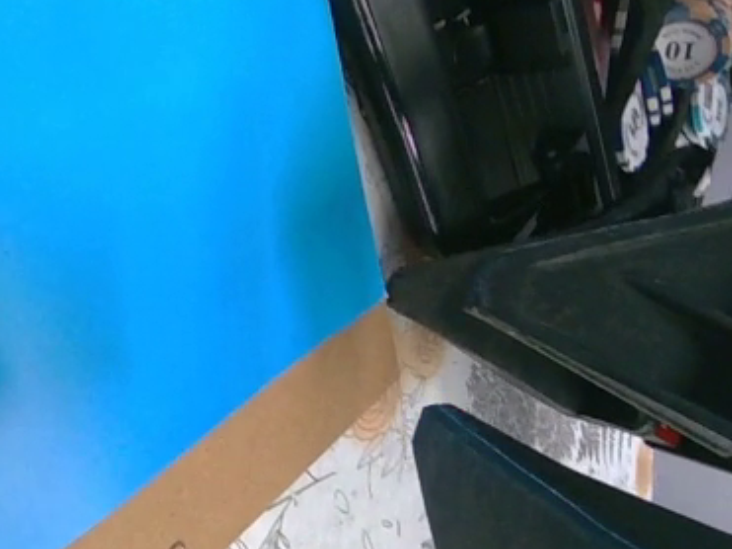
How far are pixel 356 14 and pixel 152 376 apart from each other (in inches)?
4.93

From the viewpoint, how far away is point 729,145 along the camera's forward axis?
0.654m

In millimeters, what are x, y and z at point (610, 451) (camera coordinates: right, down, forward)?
(138, 104, 531)

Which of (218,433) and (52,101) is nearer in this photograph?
(52,101)

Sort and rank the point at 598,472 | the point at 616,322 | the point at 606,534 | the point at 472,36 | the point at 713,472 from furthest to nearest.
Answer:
the point at 713,472, the point at 598,472, the point at 472,36, the point at 616,322, the point at 606,534

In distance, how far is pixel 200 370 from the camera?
0.681ft

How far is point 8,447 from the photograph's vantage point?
0.517 feet

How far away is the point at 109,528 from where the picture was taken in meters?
0.180

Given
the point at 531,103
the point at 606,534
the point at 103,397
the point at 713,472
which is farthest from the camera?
the point at 713,472

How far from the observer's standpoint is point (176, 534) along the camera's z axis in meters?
0.199

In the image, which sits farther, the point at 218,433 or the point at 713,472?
the point at 713,472

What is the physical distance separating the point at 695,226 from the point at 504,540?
0.403 feet

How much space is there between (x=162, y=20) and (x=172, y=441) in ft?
0.329

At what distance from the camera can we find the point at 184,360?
0.665ft

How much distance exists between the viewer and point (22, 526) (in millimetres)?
160

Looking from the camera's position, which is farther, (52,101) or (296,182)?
(296,182)

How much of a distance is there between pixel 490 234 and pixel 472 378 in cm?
7.7

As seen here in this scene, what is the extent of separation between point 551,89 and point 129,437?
0.197 metres

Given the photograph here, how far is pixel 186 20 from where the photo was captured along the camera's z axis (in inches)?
8.05

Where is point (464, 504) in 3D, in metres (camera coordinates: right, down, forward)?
(0.014, 0.033, 0.127)

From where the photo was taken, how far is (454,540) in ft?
0.435

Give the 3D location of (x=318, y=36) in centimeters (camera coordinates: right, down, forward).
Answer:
(-1.5, -6.9, 25.1)
